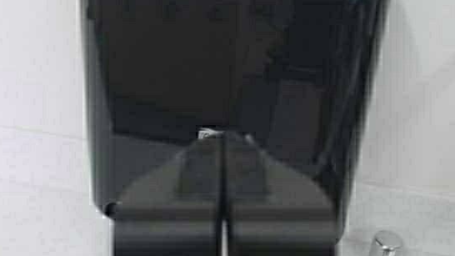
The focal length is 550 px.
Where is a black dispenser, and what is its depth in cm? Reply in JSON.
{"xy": [237, 52], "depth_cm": 50.4}
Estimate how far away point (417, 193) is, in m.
0.726
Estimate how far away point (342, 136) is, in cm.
54.4
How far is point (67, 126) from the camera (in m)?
0.779
